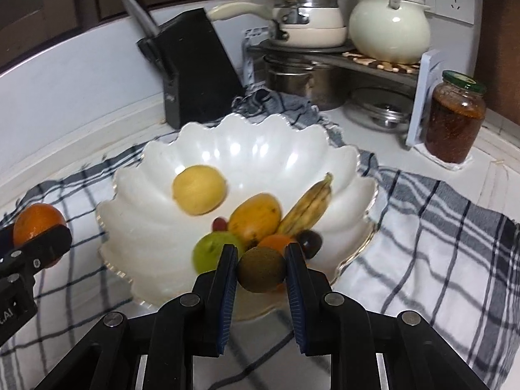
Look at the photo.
Between the green apple near (211, 251) and the banana near (309, 206), the nearer to the camera turns out to be the green apple.
In camera coordinates, the black knife block near (199, 67) has a depth of 43 centimeters.
The breadth of the lemon near (199, 189) is about 6 centimeters.
The depth of the mango near (255, 215) is 24 centimeters.
Between the brown kiwi near (260, 268) and the cream kettle near (389, 26), the one lying at greater depth is the cream kettle.
